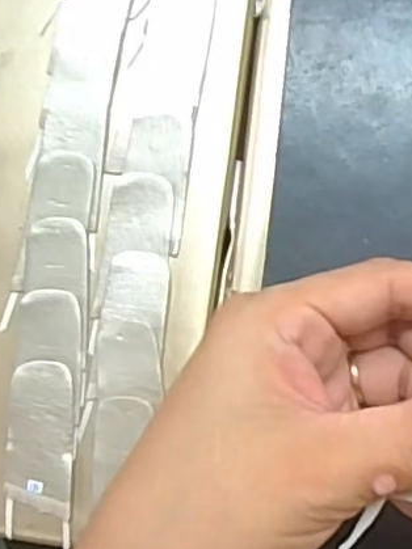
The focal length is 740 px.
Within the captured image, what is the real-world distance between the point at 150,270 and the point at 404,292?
17.6cm

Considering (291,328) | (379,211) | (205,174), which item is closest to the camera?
(291,328)

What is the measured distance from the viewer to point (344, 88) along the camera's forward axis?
1.080 feet

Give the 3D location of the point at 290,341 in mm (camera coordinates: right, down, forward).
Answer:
(22, 17, 192)

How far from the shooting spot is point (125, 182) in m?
0.354

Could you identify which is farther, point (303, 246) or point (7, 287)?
point (7, 287)

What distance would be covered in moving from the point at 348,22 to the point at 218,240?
11.9cm

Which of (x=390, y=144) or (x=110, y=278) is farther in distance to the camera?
(x=110, y=278)

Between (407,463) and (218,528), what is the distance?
47 millimetres

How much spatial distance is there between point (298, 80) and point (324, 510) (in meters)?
0.214

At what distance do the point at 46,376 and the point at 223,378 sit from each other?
186 mm

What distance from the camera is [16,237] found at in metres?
0.366

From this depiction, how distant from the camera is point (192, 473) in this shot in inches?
7.22

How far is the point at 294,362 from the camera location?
0.632ft

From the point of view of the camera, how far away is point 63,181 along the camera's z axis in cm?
36.2

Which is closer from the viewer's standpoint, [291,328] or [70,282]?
[291,328]

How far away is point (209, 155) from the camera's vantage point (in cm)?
35.8

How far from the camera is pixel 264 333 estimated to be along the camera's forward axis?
0.629 feet

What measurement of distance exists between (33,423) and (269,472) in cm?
20.3

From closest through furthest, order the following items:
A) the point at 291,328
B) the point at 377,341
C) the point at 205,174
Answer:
the point at 291,328
the point at 377,341
the point at 205,174

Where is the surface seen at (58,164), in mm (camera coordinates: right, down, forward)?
(-71, -54, 362)

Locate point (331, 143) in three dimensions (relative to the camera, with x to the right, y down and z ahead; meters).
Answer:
(0.057, -0.059, 0.329)

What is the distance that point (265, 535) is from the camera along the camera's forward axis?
0.177 metres
